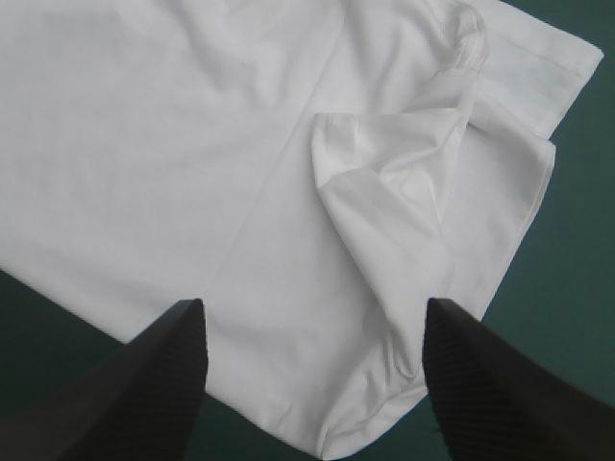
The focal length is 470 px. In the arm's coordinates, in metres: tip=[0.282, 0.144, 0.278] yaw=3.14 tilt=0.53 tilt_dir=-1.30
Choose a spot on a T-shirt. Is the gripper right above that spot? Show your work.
T-shirt: at (314, 167)
Where the gripper would land: (351, 301)
Error right in the image ≈ -0.023 m
Error up in the image ≈ 0.086 m
Image right, in the arm's axes = (cos(yaw), sin(yaw)) = (cos(3.14), sin(3.14)) = (-1.000, 0.002)
Image up, in the arm's axes = (-sin(yaw), cos(yaw)) = (-0.002, -1.000)
Move = error right × image right + error up × image up = -0.023 × (-1.000, 0.002) + 0.086 × (-0.002, -1.000) = (0.023, -0.086) m
New position = tip + move = (0.282, 0.144) + (0.023, -0.086) = (0.305, 0.058) m
Distance to move = √(0.023² + (-0.086)²) = 0.089 m
Lined up (within 0.02 m)? 0.089 ≥ 0.02, so no
